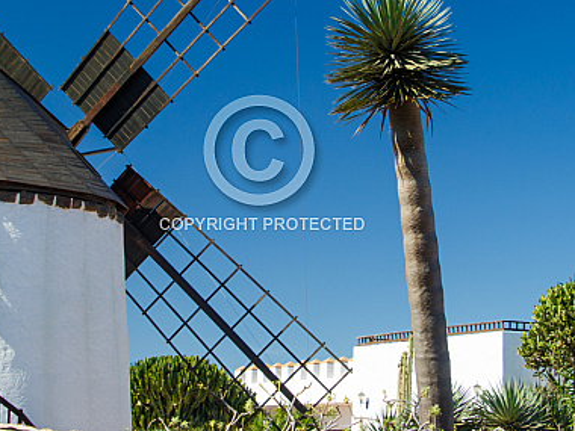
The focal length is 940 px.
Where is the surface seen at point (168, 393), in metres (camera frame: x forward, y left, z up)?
(17.49, 2.20, -3.28)

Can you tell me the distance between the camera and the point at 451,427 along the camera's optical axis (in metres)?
10.3

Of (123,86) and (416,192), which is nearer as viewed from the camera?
(416,192)

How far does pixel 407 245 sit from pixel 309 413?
2229 millimetres

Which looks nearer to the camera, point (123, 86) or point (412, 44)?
point (412, 44)

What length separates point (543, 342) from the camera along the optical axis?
19061 millimetres

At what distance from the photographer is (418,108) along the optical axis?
38.1ft

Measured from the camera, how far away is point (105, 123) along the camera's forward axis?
51.5 ft

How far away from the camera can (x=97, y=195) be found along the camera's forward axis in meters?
12.9

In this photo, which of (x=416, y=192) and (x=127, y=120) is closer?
(x=416, y=192)

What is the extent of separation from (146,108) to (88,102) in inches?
41.4

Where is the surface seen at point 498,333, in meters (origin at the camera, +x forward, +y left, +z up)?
(25.54, -5.65, -3.14)

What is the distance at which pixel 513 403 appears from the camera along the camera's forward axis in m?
13.8

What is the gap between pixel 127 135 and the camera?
15.6 metres

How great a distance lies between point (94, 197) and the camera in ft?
42.2

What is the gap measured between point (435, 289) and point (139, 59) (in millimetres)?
7312

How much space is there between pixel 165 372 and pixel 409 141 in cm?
855

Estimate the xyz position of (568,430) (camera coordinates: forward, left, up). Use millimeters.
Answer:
(18725, -5471, -4172)

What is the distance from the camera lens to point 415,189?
11.1 m

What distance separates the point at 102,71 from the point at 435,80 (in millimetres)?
6667

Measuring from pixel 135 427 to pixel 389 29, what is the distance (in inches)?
363
